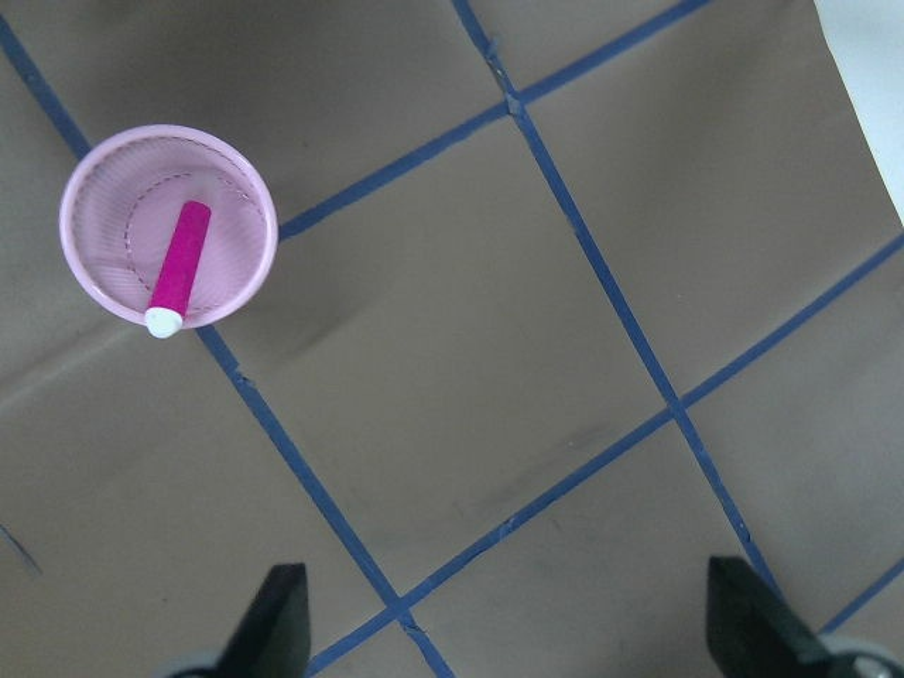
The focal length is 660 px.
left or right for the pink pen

Left.

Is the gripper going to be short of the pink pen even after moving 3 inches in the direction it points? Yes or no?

Yes.

